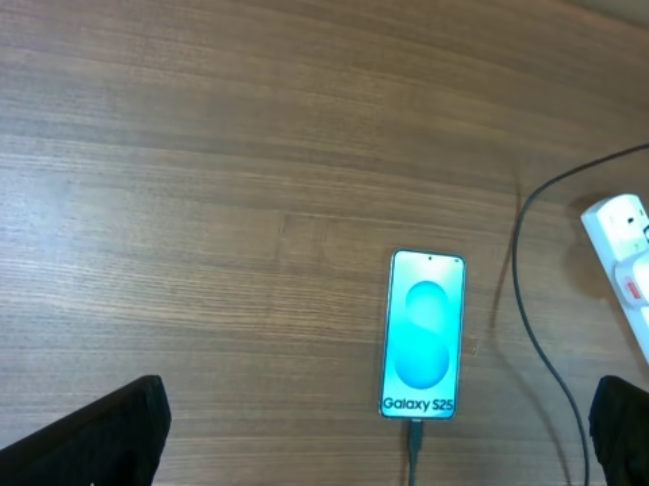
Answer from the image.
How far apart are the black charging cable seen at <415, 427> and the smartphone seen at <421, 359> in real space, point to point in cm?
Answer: Approximately 5.9 centimeters
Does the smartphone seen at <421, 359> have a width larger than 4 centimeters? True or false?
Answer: True
